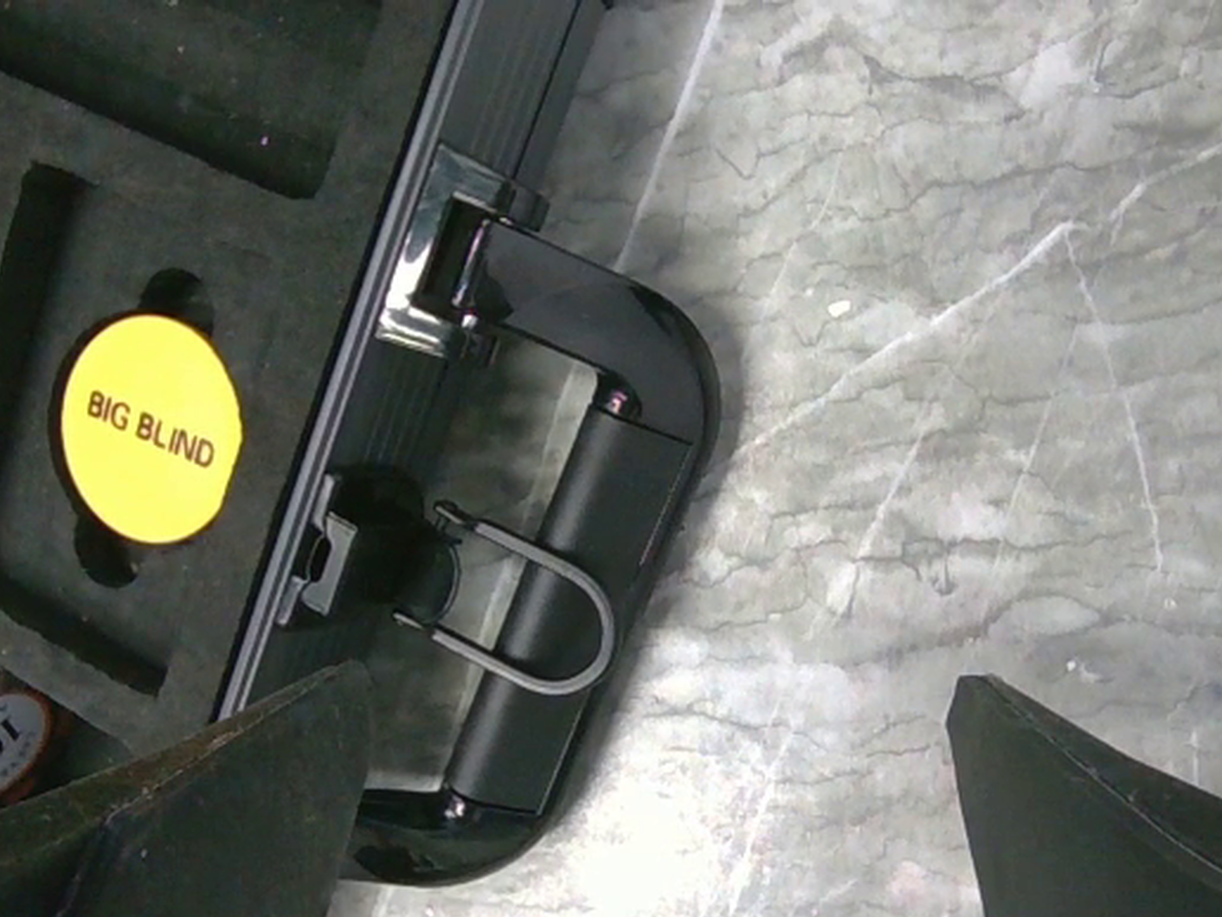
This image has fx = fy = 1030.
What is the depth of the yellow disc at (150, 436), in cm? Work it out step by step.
Real span ≈ 4.8 cm
Endpoints: (150, 316), (150, 543)
Span in pixels = 543 - 316 = 227 px
Depth = focal length * real span / span in pixels = 1030 * 4.8 / 227 = 21.8 cm
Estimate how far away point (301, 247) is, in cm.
18.6
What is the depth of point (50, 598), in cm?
22.6
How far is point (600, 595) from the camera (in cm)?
20.5
